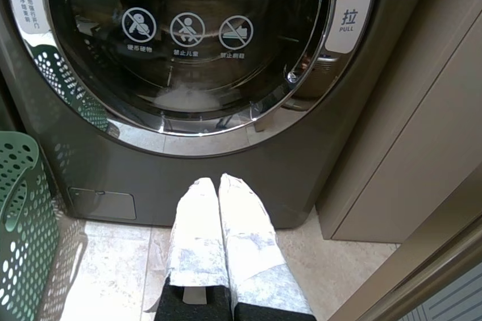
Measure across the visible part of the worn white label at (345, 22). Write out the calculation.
Real span ≈ 4.9 cm
Edges: (332, 19), (363, 27)
Span in pixels = √((363 − 332)² + (27 − 19)²) = 32 px
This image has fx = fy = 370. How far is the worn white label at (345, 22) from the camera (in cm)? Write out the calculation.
Distance = focal length × real span ÷ span in pixels = 370 × 4.9 ÷ 32 = 56.7 cm
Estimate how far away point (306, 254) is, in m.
0.98
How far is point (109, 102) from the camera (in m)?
0.67
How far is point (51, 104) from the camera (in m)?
0.70
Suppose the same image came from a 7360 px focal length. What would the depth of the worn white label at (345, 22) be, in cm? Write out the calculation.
Distance = focal length × real span ÷ span in pixels = 7360 × 4.9 ÷ 32 = 1127.0 cm
